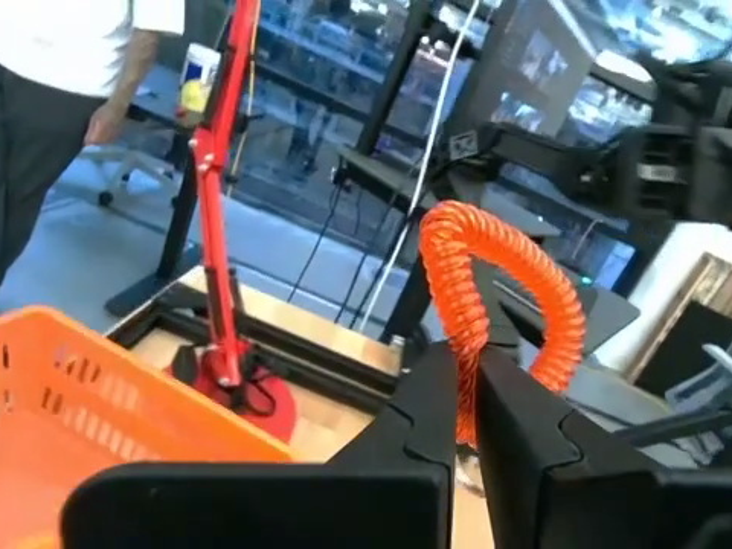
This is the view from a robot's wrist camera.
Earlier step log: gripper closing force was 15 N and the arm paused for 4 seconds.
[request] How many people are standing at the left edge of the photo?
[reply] One person
[request] Find which of the orange basket @ (58, 388) and the spot at (316, 37) lies farther from the camera.
[reply] spot at (316, 37)
[request] Tell me the distance between the camera and the spot at (708, 267). Give it in feet.
[reply] 7.8
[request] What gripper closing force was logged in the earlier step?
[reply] The logged gripper closing force was 15 N.
[request] Estimate how far from the lens the spot at (260, 194) is. Give it in feet.
[reply] 9.8
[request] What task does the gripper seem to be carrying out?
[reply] Picking up and moving a bundle of cord
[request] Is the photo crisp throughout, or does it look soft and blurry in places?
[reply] It looks soft and somewhat blurry, especially in the background.
